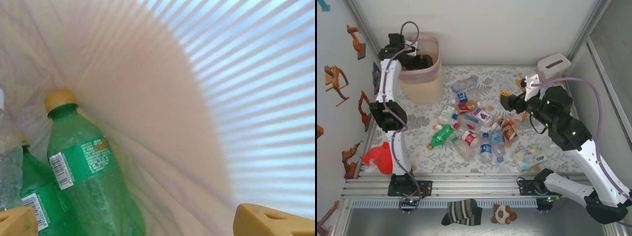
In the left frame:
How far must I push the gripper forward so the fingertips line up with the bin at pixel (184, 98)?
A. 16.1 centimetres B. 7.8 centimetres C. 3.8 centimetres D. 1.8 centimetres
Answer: B. 7.8 centimetres
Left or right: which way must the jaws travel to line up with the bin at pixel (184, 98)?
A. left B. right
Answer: B. right
